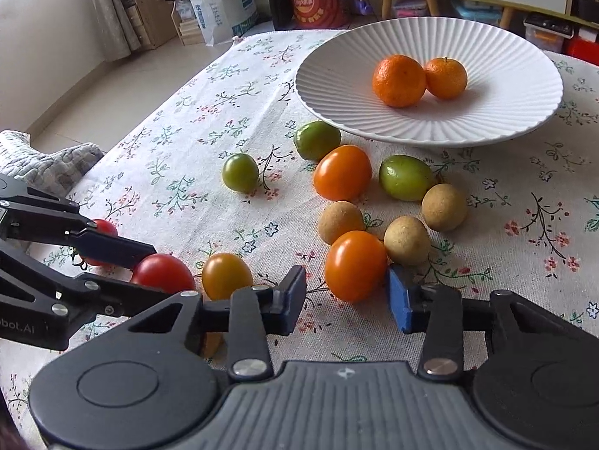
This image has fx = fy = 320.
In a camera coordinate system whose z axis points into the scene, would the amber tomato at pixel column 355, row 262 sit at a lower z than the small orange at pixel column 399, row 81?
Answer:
Yes.
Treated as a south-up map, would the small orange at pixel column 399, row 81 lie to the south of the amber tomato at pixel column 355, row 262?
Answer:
Yes.
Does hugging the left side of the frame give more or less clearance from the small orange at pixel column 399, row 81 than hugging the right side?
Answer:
More.
